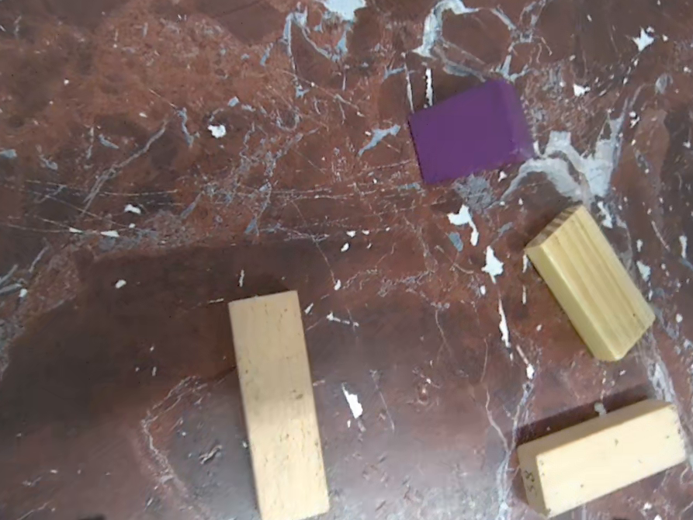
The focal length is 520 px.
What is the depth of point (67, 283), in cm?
18.4
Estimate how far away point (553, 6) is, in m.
0.26
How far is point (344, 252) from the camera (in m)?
0.21
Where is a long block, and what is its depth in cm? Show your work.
Pixel: (278, 409)
Opposite edges: (244, 415), (315, 404)
Span in the image = √((315 - 244)² + (415 - 404)²) = 72 px
True span ≈ 2.5 cm
Depth = focal length · true span / span in the image = 520 · 2.5 / 72 = 18.1 cm
